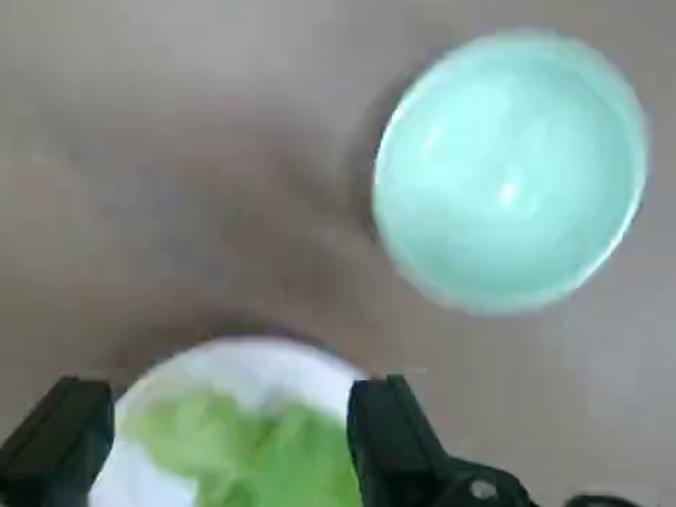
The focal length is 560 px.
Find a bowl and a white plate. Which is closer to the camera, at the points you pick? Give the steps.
Bowl: at (510, 167), depth ≈ 29.3 cm
White plate: at (141, 503), depth ≈ 33.5 cm
Compare the depths: 29.3 < 33.5
Closer: bowl
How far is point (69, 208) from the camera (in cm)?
30.3
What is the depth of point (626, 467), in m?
0.341
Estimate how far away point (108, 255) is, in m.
0.309
